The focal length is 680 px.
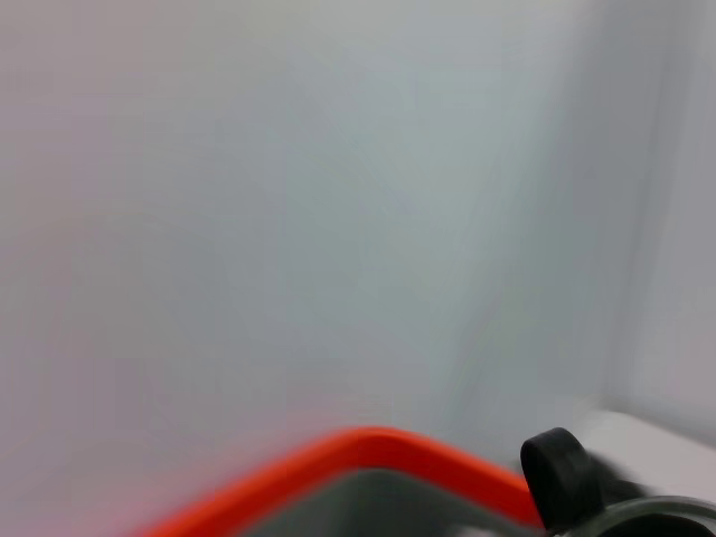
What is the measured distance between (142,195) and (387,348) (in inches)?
8.31

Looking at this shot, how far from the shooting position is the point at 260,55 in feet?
1.000

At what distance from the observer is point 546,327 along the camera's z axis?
0.631m

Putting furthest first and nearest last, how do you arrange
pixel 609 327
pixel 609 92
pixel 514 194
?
pixel 609 327 > pixel 609 92 > pixel 514 194

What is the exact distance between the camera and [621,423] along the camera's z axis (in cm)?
82.7

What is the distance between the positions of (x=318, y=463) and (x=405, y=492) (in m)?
0.072

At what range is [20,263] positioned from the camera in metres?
0.244

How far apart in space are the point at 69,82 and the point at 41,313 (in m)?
0.085

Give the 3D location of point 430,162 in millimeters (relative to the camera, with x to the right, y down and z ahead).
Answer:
(50, -69, 425)

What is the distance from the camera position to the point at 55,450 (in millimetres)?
273

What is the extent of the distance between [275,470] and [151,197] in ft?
0.544

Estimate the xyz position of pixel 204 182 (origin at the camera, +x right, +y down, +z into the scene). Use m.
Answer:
(-0.064, -0.039, 0.297)

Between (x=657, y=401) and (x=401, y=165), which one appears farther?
(x=657, y=401)

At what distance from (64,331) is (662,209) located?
2.396 feet

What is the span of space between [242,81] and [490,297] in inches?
11.72

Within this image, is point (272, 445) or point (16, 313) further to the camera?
point (272, 445)

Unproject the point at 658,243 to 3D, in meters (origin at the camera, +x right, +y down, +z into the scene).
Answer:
(0.371, -0.036, 0.828)

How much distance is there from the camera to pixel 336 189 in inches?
14.32

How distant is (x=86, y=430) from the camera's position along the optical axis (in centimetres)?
28.2

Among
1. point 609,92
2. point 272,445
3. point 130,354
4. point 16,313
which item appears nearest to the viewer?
point 16,313

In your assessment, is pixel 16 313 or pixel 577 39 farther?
pixel 577 39

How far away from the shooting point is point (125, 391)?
0.957 ft

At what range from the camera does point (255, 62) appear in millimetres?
303
